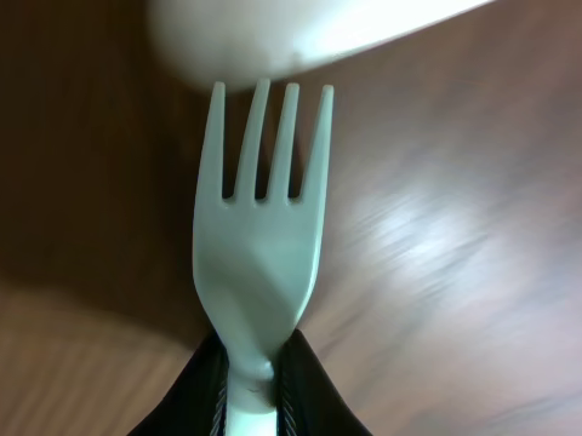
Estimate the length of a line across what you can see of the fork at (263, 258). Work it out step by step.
Actual span ≈ 2.6 cm
Endpoints: (193, 252), (318, 264)
Span in the image = sqrt((318 - 193)^2 + (264 - 252)^2) = 126 px
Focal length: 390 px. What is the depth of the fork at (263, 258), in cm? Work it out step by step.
Distance from the camera = focal length * actual span / span in the image = 390 * 2.6 / 126 = 8.0 cm
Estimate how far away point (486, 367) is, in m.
0.10
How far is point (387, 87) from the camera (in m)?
0.07
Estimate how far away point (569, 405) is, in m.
0.11
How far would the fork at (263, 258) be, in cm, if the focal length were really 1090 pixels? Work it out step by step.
Distance from the camera = focal length * actual span / span in the image = 1090 * 2.6 / 126 = 22.5 cm
